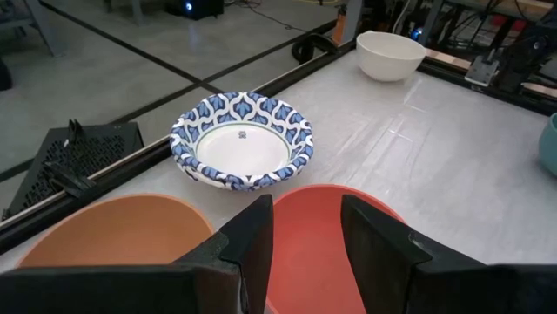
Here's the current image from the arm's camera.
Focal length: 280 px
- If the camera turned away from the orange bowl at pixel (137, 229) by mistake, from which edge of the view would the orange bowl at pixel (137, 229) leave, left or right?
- Left
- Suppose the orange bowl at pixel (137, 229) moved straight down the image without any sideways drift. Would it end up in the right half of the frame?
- No
